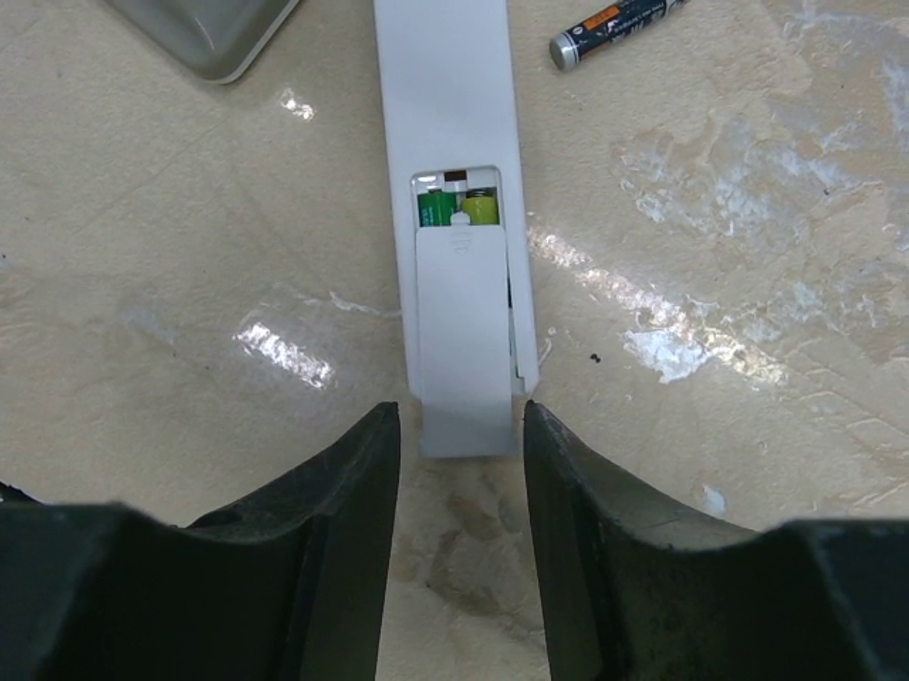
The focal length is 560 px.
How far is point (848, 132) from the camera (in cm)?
16.3
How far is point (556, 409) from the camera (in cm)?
16.9
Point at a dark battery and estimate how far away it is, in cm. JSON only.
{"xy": [614, 29], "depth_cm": 15.6}
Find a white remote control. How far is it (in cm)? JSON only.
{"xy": [443, 128], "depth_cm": 14.6}
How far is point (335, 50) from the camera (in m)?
0.167
